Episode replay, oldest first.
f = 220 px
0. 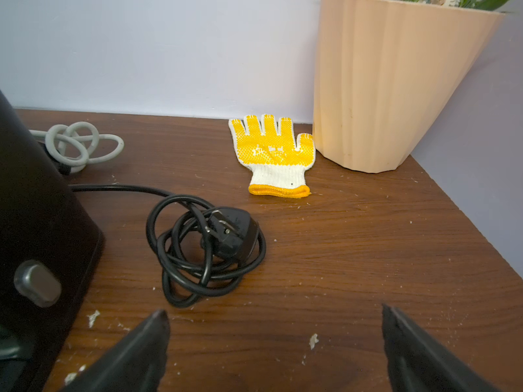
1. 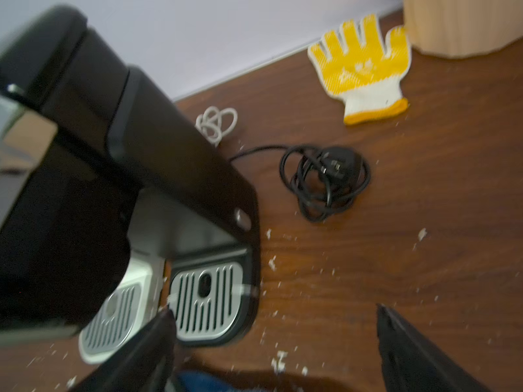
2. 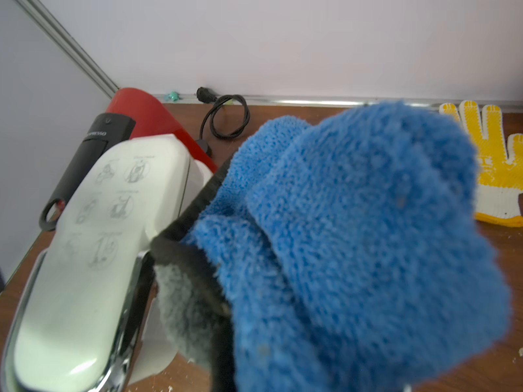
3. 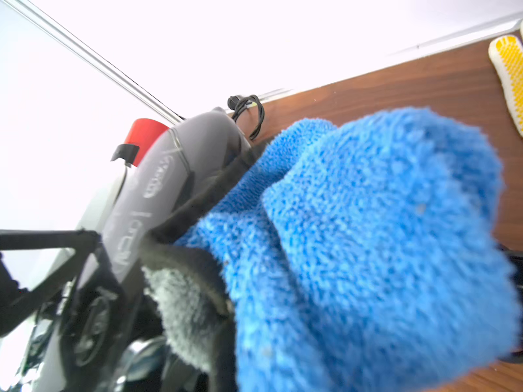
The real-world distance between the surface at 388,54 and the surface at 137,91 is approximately 28.5 inches.
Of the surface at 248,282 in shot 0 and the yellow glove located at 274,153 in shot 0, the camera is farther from the yellow glove located at 274,153 in shot 0.
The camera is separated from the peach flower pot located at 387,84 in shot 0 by 9.0 inches.
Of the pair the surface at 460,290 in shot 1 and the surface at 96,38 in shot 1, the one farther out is the surface at 460,290 in shot 1.
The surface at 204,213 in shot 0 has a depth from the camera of 7.9 inches.
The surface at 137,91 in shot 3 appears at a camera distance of 28.8 inches.
